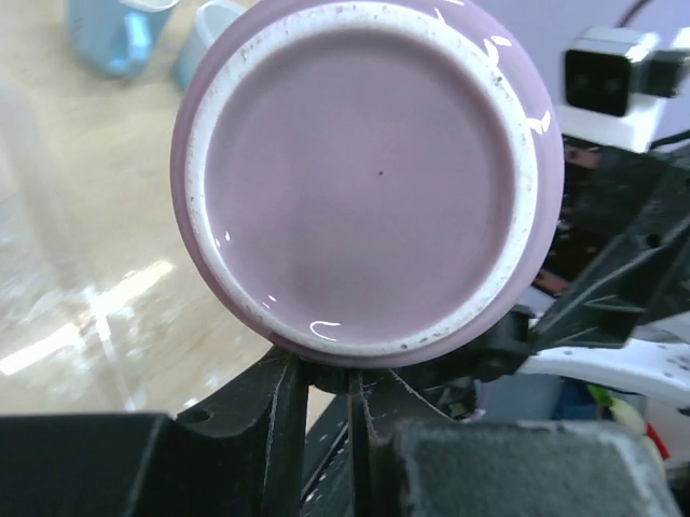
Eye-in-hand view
Query: Judging by depth only, is the spot at (546, 26) nearer to the viewer than the spot at (584, 79)?
Result: No
Query: Judging by depth only, is the spot at (69, 56) nearer to the viewer than the spot at (406, 94)?
Result: No
Query: Judging by depth only, is the spot at (153, 208) nearer to the viewer than the spot at (509, 163)?
Result: No
Query: How far does the spot at (35, 68) lie from the point of view of this shot? [millimetres]
Result: 393
Query: Let me check the distance from the spot at (406, 94) to the spot at (509, 163). [millimetres]
Result: 23
Query: dist the spot at (584, 79) to the spot at (153, 208)? [millimetres]
Result: 383
Query: Let me check the distance from the spot at (546, 26) to the spot at (35, 68). [millimetres]
Result: 609
